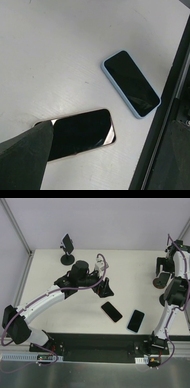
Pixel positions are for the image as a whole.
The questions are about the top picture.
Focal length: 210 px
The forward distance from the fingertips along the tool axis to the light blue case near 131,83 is 9 in.
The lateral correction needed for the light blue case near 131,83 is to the right.
